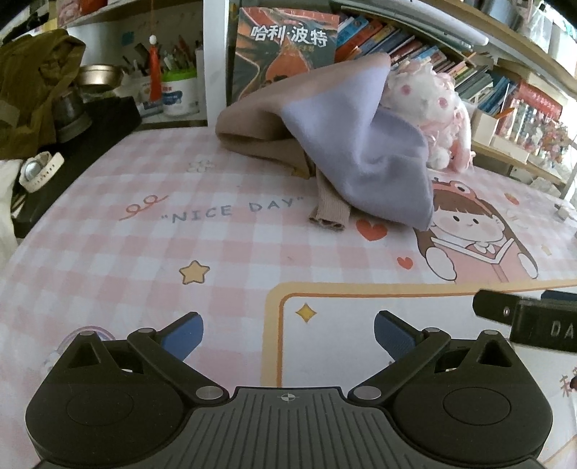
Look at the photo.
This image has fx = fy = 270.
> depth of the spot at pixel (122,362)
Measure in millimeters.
About 77 millimeters.
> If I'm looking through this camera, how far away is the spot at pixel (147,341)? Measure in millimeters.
About 81 millimeters.
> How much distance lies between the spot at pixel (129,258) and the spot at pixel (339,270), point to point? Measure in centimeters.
About 19.0 centimeters.
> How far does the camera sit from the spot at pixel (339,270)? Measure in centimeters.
About 22.7 centimeters.
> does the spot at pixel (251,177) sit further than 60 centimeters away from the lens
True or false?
False.
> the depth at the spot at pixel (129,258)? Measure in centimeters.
About 21.7 centimeters.
